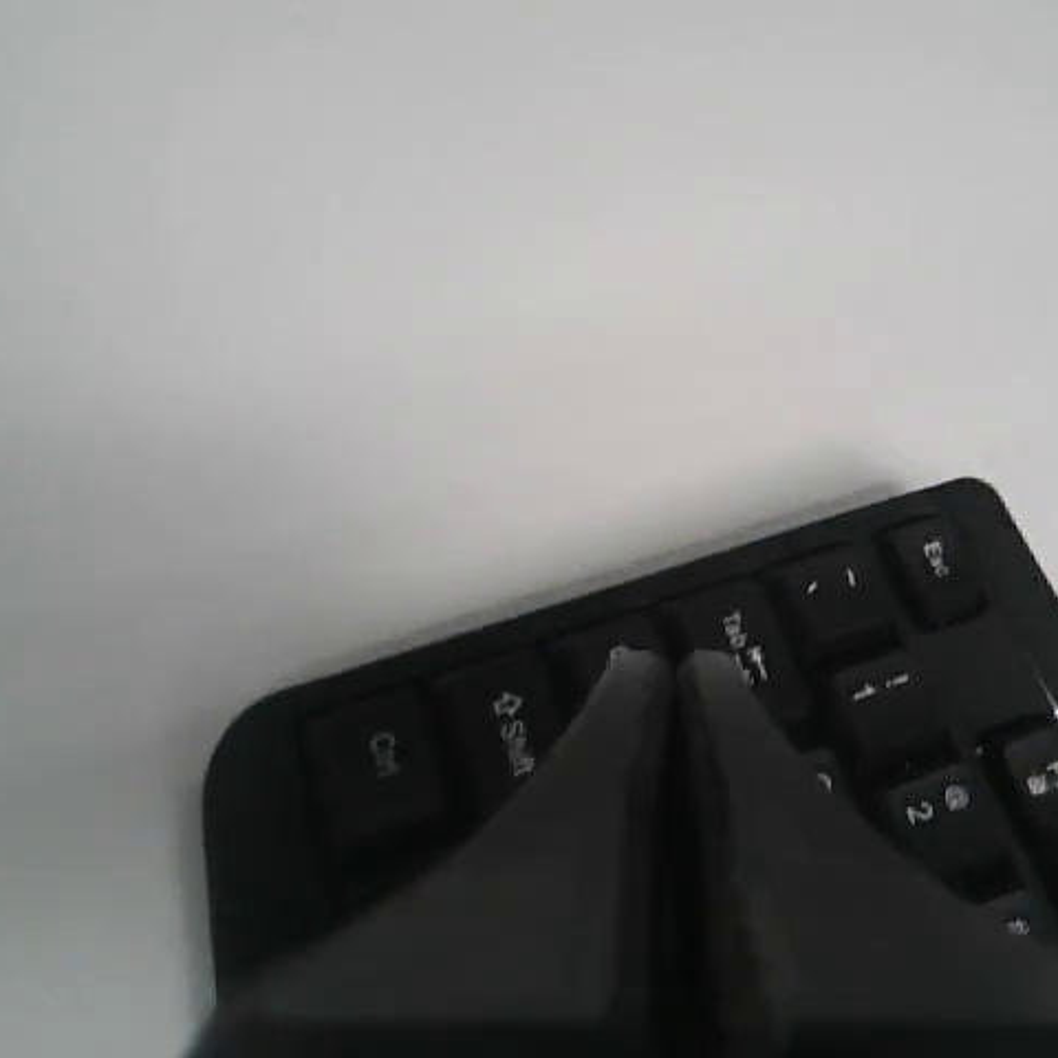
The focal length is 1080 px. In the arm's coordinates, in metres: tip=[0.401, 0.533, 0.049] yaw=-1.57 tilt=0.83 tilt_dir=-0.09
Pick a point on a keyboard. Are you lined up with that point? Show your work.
Keyboard: pixel (924, 752)
Where the gripper would land if it went straight down: (620, 866)
Offset right in the image ≈ 0.045 m
Offset up in the image ≈ 0.016 m
Image right, in the arm's axes = (cos(yaw), sin(yaw)) = (cos(-1.57), sin(-1.57)) = (0.001, -1.000)
Image up, in the arm's axes = (-sin(yaw), cos(yaw)) = (1.000, 0.001)
Move = offset right × image right + offset up × image up = 0.045 × (0.001, -1.000) + 0.016 × (1.000, 0.001) = (0.016, -0.045) m
New position = tip + move = (0.401, 0.533) + (0.016, -0.045) = (0.417, 0.488) m
Length of the move = √(0.016² + (-0.045)²) = 0.048 m
Lined up (within 0.02 m)? 0.048 ≥ 0.02, so no
